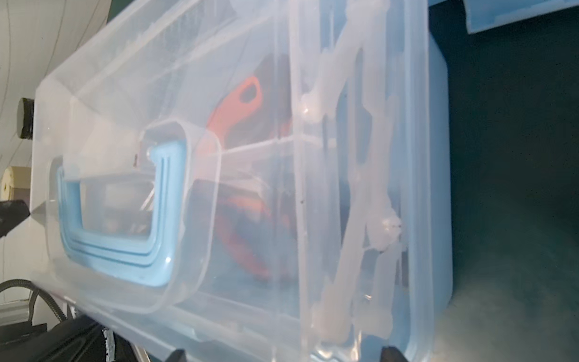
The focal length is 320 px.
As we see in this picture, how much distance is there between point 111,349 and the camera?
1.224 ft

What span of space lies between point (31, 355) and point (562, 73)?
272mm

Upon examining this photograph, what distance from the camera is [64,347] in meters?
0.151

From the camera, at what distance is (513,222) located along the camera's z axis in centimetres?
16.2

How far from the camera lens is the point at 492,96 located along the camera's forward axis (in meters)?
0.173

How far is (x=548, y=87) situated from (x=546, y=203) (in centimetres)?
5.1

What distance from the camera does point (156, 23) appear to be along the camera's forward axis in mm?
130

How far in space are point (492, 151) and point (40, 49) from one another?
1.953ft

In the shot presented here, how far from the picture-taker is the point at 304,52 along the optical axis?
9.3 centimetres

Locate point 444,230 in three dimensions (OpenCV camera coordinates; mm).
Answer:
(78, 24, 168)

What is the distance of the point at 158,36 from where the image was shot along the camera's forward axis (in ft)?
0.439

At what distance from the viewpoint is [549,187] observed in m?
0.155

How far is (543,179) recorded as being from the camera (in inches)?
6.18

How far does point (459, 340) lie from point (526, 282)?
0.042 m

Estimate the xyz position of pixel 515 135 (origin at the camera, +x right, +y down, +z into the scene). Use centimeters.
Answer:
(11.0, -2.0, 16.5)

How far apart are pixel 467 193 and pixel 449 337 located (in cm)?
7.2

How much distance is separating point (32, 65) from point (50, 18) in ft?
0.242

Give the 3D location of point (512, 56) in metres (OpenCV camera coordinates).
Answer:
(0.111, -0.058, 0.169)
